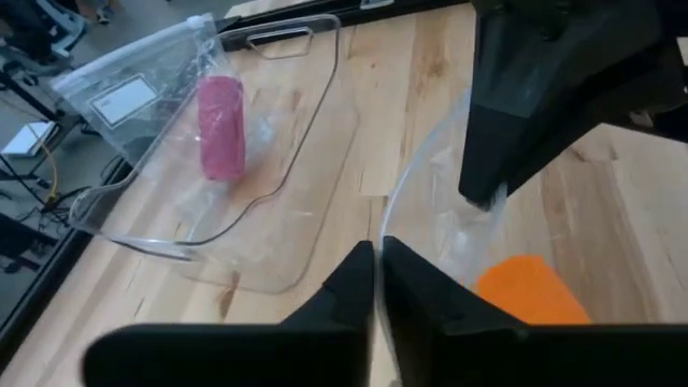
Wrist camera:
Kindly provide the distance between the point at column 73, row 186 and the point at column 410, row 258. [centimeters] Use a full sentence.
The distance separating the point at column 73, row 186 and the point at column 410, row 258 is roughly 293.5 centimeters.

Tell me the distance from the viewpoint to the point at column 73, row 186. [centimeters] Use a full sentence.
In this image, the depth of the point at column 73, row 186 is roughly 234.5 centimeters.

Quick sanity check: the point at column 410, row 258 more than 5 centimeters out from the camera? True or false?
True

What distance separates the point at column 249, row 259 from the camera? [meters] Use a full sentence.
The point at column 249, row 259 is at a depth of 0.332 meters.

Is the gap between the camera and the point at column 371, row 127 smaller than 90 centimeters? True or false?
True

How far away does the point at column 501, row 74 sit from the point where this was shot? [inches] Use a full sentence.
The range from the camera to the point at column 501, row 74 is 5.1 inches.

